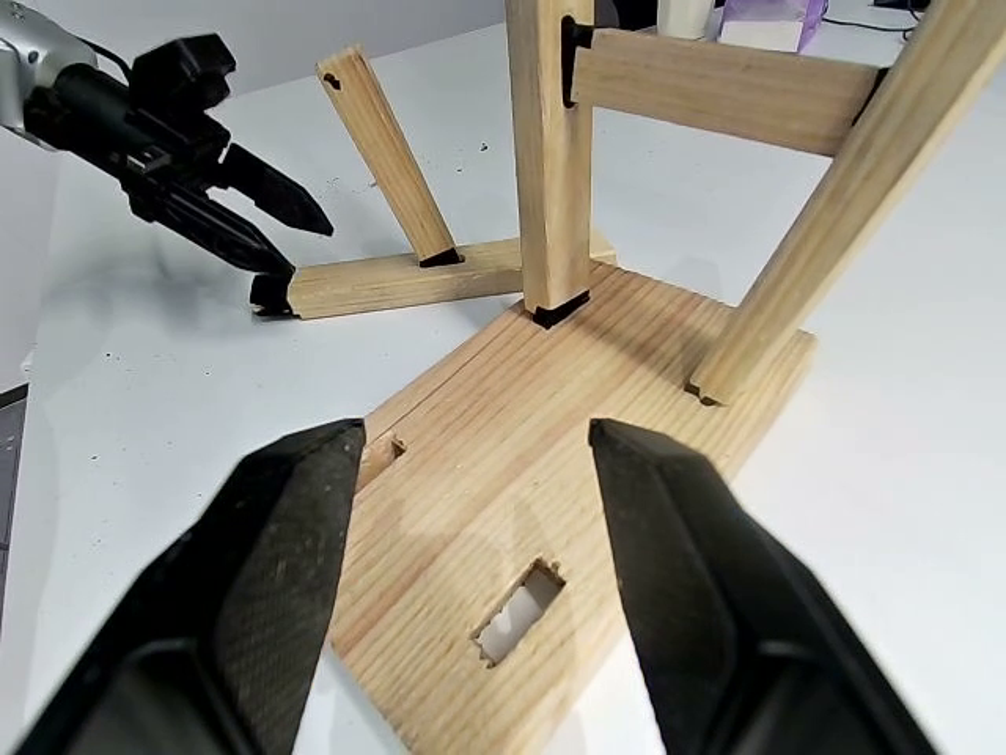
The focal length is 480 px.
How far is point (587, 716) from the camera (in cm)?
15.2
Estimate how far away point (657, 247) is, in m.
0.325
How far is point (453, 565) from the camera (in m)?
0.169
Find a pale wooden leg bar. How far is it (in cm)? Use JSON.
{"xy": [954, 51], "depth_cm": 10.8}
